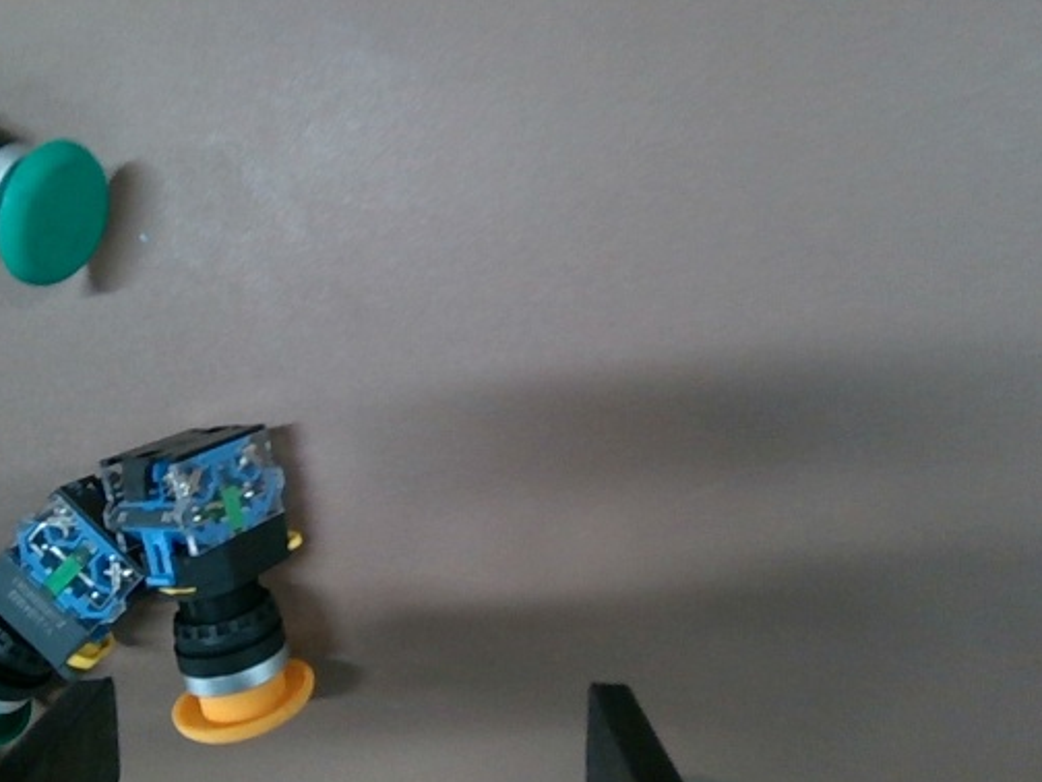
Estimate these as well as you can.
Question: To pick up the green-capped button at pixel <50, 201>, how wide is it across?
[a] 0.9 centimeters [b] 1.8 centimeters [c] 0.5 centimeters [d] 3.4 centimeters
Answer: d

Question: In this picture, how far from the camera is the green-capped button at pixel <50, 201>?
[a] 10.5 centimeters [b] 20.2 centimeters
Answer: b

